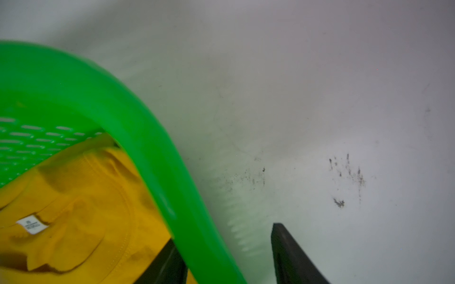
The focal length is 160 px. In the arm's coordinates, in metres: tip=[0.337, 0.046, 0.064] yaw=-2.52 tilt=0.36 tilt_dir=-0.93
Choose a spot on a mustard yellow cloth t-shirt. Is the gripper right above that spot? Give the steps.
Mustard yellow cloth t-shirt: at (84, 192)
Going straight down, the gripper lands at: (229, 190)
Error right in the image ≈ -0.109 m
Error up in the image ≈ 0.011 m
Image right, in the arm's axes = (cos(yaw), sin(yaw)) = (cos(-2.52), sin(-2.52)) = (-0.813, -0.582)
Image up, in the arm's axes = (-sin(yaw), cos(yaw)) = (0.582, -0.813)
Move = error right · image right + error up · image up = -0.109 · (-0.813, -0.582) + 0.011 · (0.582, -0.813) = (0.095, 0.054) m
Goal = tip + move = (0.337, 0.046) + (0.095, 0.054) = (0.432, 0.100) m
Length of the move = √(0.095² + 0.054²) = 0.109 m
Lined up (within 0.02 m)? 0.109 ≥ 0.02, so no
